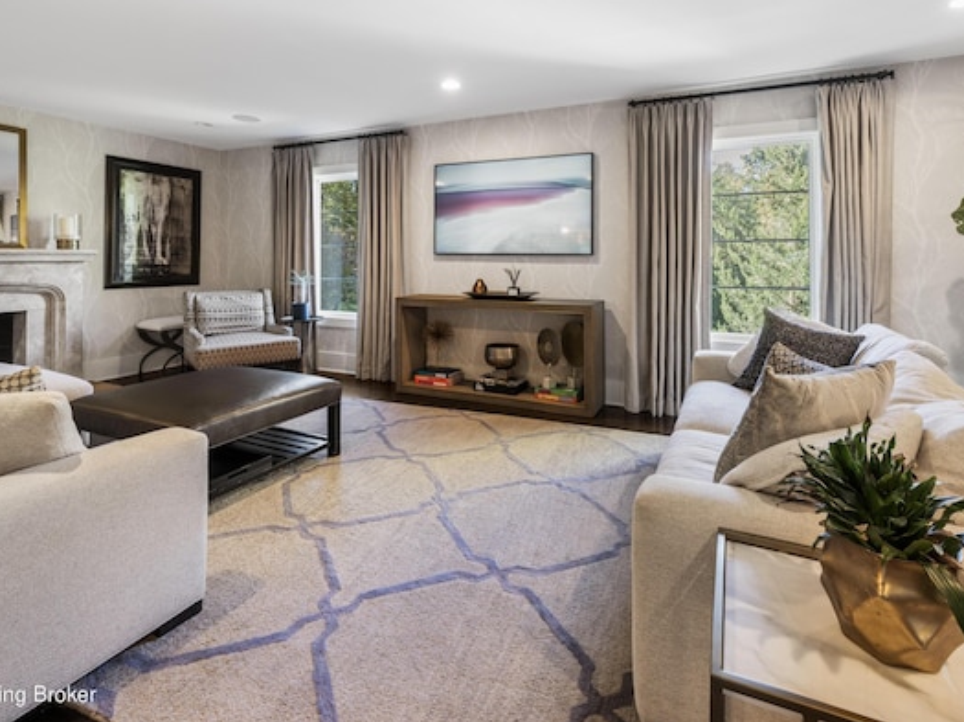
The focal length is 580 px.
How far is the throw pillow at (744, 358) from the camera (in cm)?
306.6
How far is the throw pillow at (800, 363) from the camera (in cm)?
240.1
